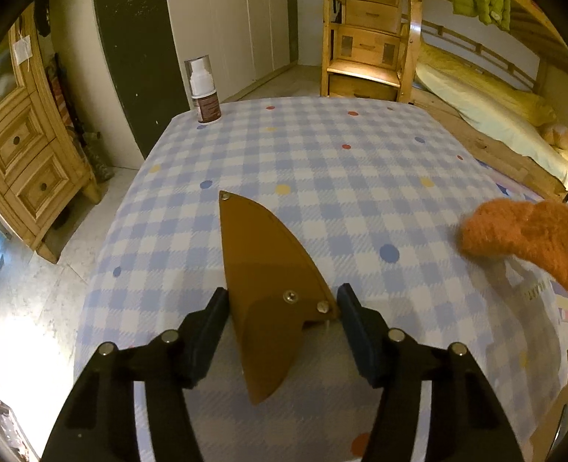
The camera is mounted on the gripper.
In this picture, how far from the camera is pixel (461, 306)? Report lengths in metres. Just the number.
0.111
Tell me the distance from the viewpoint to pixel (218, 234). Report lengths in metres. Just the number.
0.156
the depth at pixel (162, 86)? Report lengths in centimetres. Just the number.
78.7
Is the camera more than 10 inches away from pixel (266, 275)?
No.
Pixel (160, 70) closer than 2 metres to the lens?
Yes.
